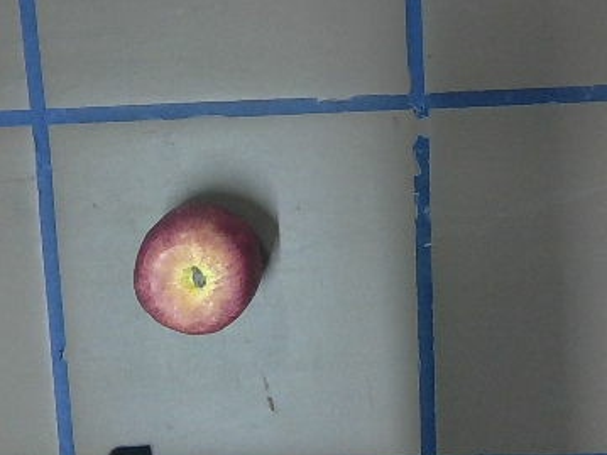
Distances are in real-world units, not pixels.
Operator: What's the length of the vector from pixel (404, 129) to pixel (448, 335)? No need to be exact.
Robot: 5 inches
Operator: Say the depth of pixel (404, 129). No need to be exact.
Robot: 19 inches
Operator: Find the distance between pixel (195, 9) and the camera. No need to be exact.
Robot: 19 inches
